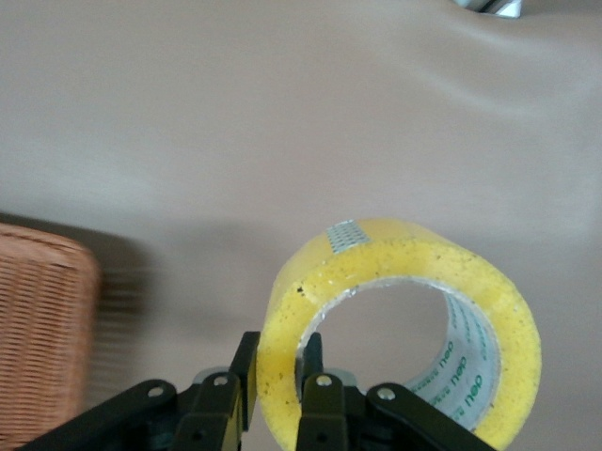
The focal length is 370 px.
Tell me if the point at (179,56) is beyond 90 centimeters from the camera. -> No.
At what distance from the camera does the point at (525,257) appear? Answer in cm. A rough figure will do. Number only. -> 39
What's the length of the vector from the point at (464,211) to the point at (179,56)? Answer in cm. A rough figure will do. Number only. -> 33
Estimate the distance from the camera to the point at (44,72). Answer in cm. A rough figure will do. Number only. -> 35
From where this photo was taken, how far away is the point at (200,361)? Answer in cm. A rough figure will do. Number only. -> 37
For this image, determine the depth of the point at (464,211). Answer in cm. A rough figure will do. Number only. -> 38
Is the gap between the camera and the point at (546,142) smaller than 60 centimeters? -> Yes.
